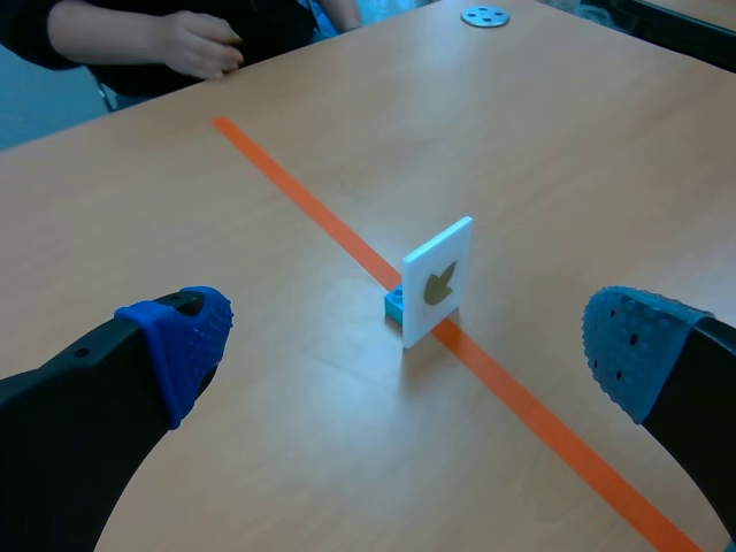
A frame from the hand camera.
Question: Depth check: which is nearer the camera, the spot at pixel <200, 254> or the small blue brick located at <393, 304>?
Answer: the small blue brick located at <393, 304>

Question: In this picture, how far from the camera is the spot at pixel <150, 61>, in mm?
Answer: approximately 614 millimeters

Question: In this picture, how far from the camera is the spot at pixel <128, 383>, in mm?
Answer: approximately 80 millimeters

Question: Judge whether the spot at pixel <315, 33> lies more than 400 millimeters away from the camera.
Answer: yes

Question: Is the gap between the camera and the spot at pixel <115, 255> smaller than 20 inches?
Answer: yes

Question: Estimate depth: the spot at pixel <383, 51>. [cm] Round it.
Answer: approximately 65 centimeters

